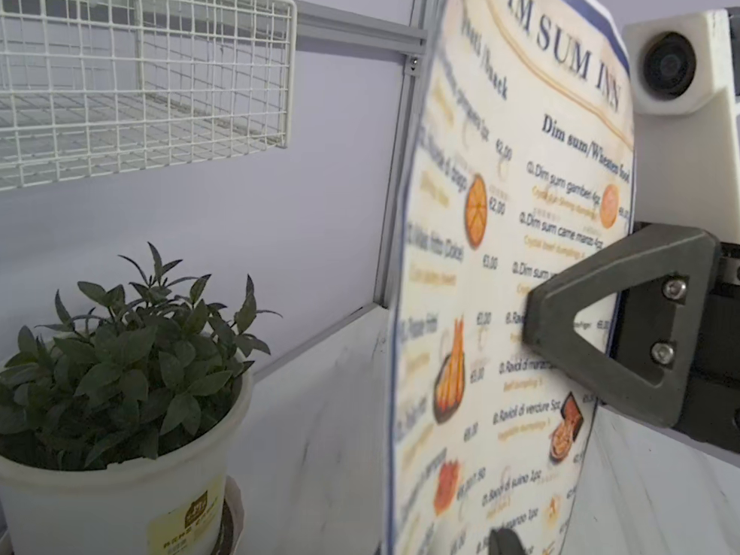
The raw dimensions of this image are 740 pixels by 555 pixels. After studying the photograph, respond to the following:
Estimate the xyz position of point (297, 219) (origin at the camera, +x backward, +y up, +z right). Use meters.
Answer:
(-0.655, 0.068, -0.084)

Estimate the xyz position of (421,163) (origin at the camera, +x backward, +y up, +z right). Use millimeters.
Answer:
(-86, 18, 9)

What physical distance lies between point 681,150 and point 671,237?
0.037 m

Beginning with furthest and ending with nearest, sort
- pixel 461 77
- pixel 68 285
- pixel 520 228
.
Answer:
pixel 68 285, pixel 520 228, pixel 461 77

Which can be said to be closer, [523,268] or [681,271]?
[523,268]

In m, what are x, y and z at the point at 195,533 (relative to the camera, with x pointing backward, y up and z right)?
(-0.398, -0.174, -0.121)

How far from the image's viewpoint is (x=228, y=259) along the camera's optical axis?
0.583 meters

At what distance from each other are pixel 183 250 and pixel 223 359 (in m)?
0.188

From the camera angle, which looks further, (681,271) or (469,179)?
(681,271)

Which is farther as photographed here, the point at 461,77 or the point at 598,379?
the point at 598,379

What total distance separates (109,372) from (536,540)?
0.262 meters

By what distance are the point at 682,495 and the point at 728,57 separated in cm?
53.7

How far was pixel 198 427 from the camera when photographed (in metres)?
0.352

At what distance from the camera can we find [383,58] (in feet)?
2.283

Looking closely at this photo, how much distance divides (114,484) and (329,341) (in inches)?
16.58

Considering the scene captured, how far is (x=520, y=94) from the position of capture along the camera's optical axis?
0.118 m

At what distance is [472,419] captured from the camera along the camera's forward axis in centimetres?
12.1

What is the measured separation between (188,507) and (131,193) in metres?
0.246

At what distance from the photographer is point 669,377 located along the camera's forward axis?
158 millimetres

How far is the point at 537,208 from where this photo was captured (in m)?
0.130

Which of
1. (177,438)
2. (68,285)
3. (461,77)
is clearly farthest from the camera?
(68,285)

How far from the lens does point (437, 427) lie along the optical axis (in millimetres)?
99

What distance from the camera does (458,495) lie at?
116mm
